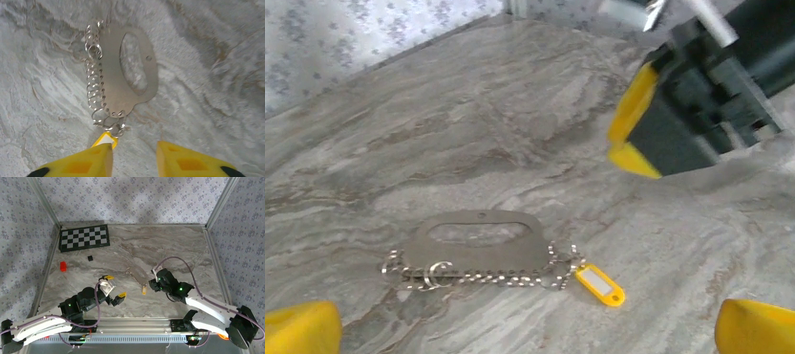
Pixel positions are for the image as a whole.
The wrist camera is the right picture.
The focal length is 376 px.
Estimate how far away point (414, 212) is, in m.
0.396
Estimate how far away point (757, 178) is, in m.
0.400
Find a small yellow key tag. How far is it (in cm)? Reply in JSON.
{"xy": [600, 285], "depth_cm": 31.5}
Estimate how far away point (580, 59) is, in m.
0.642
